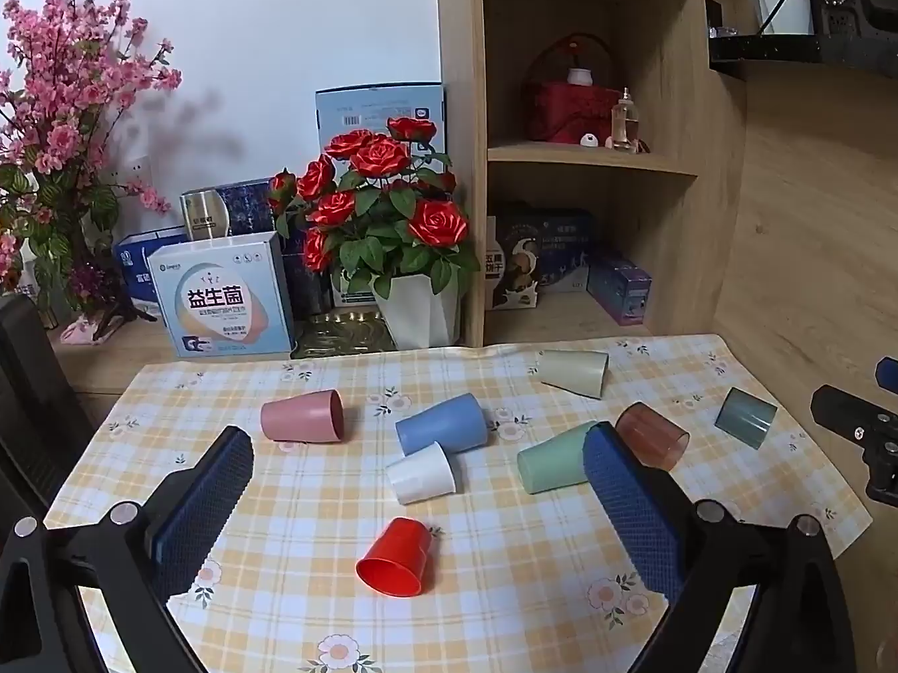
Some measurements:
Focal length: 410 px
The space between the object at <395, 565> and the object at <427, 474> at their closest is 48 mm.
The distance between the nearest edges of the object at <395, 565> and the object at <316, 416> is 165 mm.
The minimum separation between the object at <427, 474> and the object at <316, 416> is 101 mm.
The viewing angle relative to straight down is 59 degrees.
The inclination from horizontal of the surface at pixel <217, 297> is 89 degrees.
